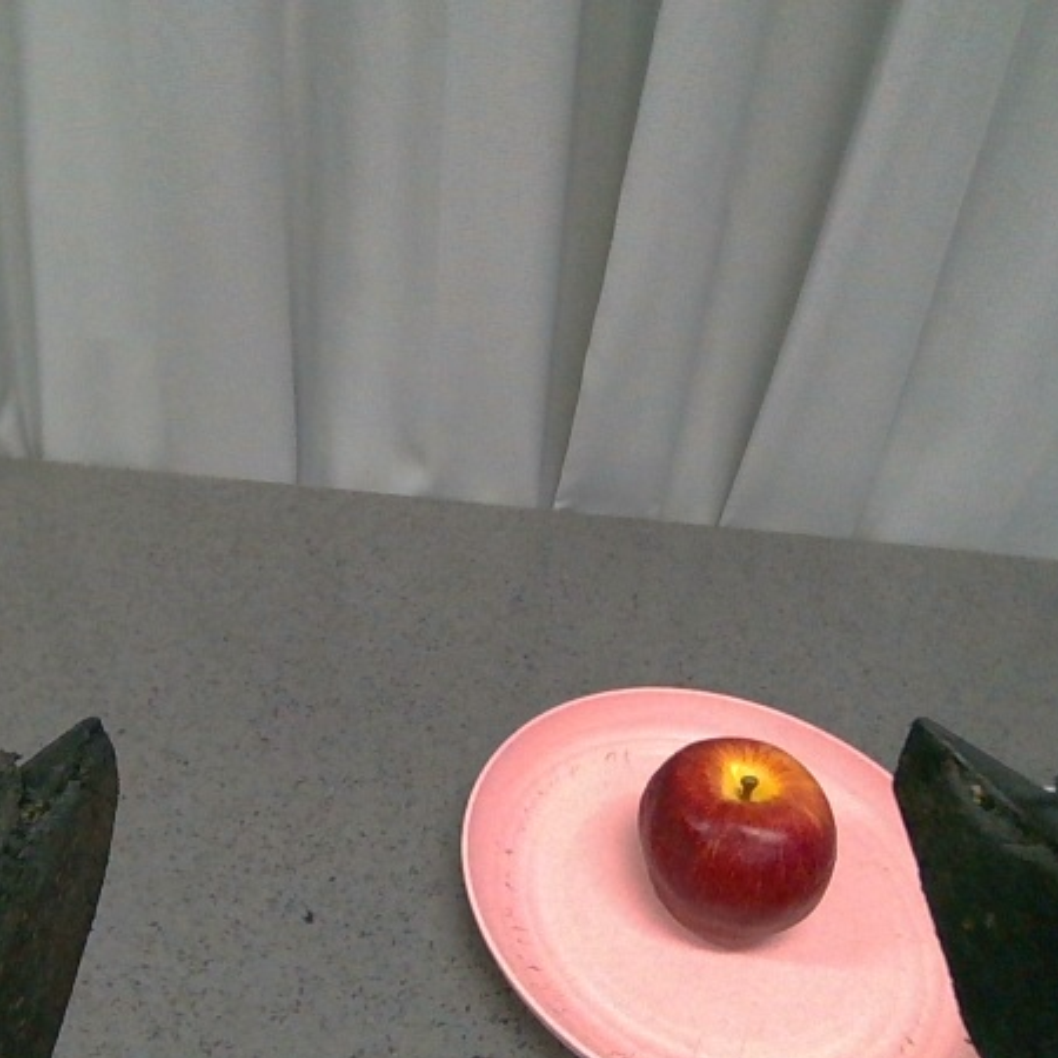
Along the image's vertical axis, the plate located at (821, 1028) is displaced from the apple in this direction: down.
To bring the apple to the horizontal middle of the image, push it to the left.
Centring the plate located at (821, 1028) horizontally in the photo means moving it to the left.
